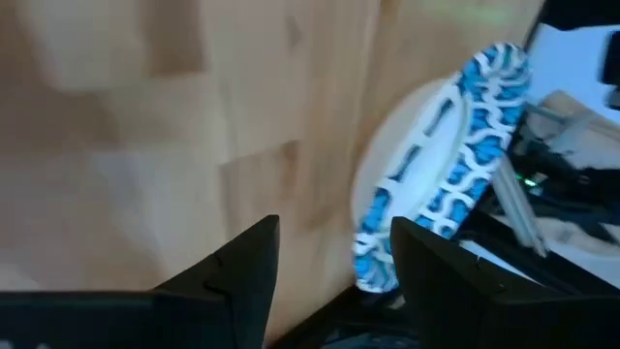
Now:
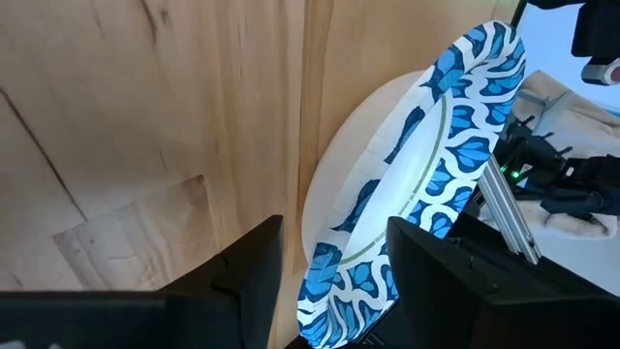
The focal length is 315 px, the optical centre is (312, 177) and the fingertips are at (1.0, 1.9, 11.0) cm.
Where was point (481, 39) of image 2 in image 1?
[494, 54]
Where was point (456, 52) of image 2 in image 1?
[476, 63]
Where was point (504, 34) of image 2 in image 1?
[512, 52]
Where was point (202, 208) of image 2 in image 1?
[294, 163]
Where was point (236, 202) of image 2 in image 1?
[313, 163]
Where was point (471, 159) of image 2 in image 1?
[486, 154]
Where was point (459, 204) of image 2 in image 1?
[475, 192]
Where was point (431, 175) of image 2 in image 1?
[452, 167]
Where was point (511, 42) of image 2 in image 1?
[520, 58]
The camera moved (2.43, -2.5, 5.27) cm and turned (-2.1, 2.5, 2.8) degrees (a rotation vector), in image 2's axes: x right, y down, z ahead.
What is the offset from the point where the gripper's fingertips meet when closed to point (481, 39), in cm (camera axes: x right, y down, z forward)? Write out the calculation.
Match in image 1: (494, 54)
Lens distortion: small
Without the rotation = (494, 54) rotated by (2.1, -2.5, -2.8) degrees = (472, 35)
Disparity in x = 472 − 481 = -9 px, too small to triangulate
Estimated depth ≈ 13.0 cm
Right of the camera ≈ 7.1 cm
Down from the camera ≈ -5.8 cm
From the fingertips = (right, down, depth) − fingertips = (7.1, -5.8, 13.0) − (1.0, 1.9, 11.0) = (6.1, -7.7, 2.0) cm
Would closing now pinch that exact spot? no
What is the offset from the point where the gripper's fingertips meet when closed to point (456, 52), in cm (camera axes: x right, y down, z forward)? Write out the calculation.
Match in image 1: (476, 63)
Lens distortion: small
Without the rotation = (476, 63) rotated by (2.1, -2.5, -2.8) degrees = (455, 45)
Disparity in y = 45 − 52 = -7 px, too small to triangulate
Estimated depth ≈ 11.9 cm
Right of the camera = (x − centre x) × depth / focal length = (456 − 312) × 11.9 / 315 = 5.4 cm
Down from the camera = (y − centre y) × depth / focal length = (52 − 177) × 11.9 / 315 = -4.7 cm
From the fingertips = (right, down, depth) − fingertips = (5.4, -4.7, 11.9) − (1.0, 1.9, 11.0) = (4.4, -6.6, 0.9) cm
Would closing now pinch that exact spot? no
